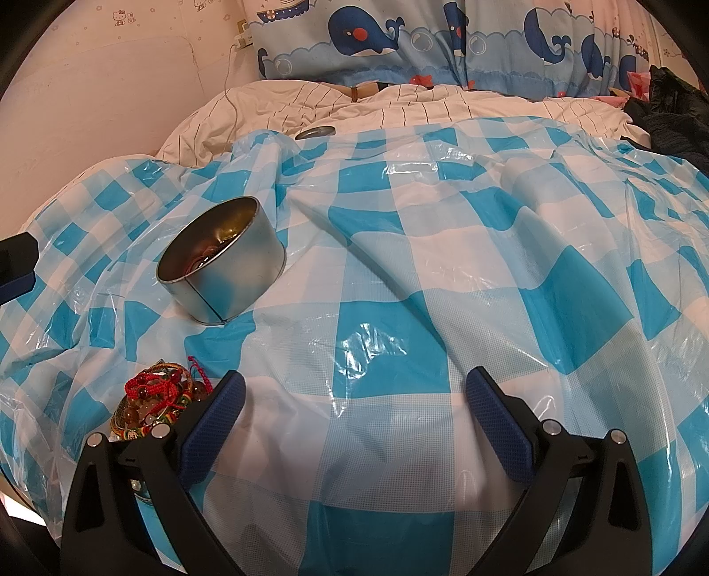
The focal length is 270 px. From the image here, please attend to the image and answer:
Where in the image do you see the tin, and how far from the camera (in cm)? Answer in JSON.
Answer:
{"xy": [222, 266], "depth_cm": 16.1}

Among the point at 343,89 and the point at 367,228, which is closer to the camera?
the point at 367,228

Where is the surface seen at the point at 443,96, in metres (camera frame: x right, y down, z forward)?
(0.275, -0.636, 0.666)

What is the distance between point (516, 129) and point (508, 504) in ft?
1.649

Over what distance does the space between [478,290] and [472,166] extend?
215 millimetres

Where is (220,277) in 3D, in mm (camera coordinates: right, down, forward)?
(-90, -12, 164)

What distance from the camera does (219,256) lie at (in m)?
0.157

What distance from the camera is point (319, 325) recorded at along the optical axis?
151 millimetres

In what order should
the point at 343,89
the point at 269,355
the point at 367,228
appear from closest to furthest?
the point at 269,355 < the point at 367,228 < the point at 343,89

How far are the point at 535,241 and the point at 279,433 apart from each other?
183mm

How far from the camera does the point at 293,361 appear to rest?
0.139 meters

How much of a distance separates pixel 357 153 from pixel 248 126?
543mm

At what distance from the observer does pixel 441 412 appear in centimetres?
10.6

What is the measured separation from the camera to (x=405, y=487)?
0.085 meters

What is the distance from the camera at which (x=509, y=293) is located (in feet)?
0.447

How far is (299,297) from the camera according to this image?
6.59 inches

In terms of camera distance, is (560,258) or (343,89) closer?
(560,258)

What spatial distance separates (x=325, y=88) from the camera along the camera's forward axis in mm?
791
